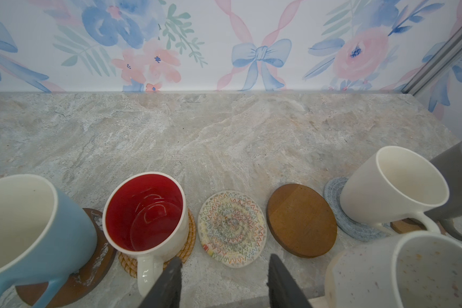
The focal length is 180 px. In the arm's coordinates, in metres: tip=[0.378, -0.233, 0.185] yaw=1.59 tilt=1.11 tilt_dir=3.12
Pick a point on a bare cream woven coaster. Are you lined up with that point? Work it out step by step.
Bare cream woven coaster: at (231, 229)
Where the gripper would land, going straight down: (209, 291)
Error right in the picture ≈ 0.031 m
Error up in the picture ≈ 0.072 m
Picture right, in the arm's axes = (cos(yaw), sin(yaw)) = (cos(1.59), sin(1.59)) = (-0.019, 1.000)
Picture up, in the arm's axes = (-sin(yaw), cos(yaw)) = (-1.000, -0.019)
Move = error right × picture right + error up × picture up = 0.031 × (-0.019, 1.000) + 0.072 × (-1.000, -0.019) = (-0.073, 0.030) m
Goal = tip + move = (0.378, -0.233) + (-0.073, 0.030) = (0.305, -0.203) m
Distance to move = √((-0.073)² + 0.030²) = 0.079 m
Lined up (within 0.02 m)? 0.079 ≥ 0.02, so no
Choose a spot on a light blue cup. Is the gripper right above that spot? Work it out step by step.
Light blue cup: at (19, 229)
Where the gripper would land, going straight down: (209, 291)
Error right in the picture ≈ -0.208 m
Error up in the picture ≈ 0.049 m
Picture right, in the arm's axes = (cos(yaw), sin(yaw)) = (cos(1.59), sin(1.59)) = (-0.019, 1.000)
Picture up, in the arm's axes = (-sin(yaw), cos(yaw)) = (-1.000, -0.019)
Move = error right × picture right + error up × picture up = -0.208 × (-0.019, 1.000) + 0.049 × (-1.000, -0.019) = (-0.045, -0.209) m
Goal = tip + move = (0.378, -0.233) + (-0.045, -0.209) = (0.333, -0.442) m
Distance to move = √((-0.045)² + (-0.209)²) = 0.214 m
Lined up (within 0.02 m)? 0.214 ≥ 0.02, so no
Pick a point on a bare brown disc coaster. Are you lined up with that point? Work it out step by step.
Bare brown disc coaster: at (301, 220)
Where the gripper would land, going straight down: (209, 291)
Error right in the picture ≈ 0.140 m
Error up in the picture ≈ 0.085 m
Picture right, in the arm's axes = (cos(yaw), sin(yaw)) = (cos(1.59), sin(1.59)) = (-0.019, 1.000)
Picture up, in the arm's axes = (-sin(yaw), cos(yaw)) = (-1.000, -0.019)
Move = error right × picture right + error up × picture up = 0.140 × (-0.019, 1.000) + 0.085 × (-1.000, -0.019) = (-0.088, 0.138) m
Goal = tip + move = (0.378, -0.233) + (-0.088, 0.138) = (0.290, -0.095) m
Distance to move = √((-0.088)² + 0.138²) = 0.164 m
Lined up (within 0.02 m)? 0.164 ≥ 0.02, so no
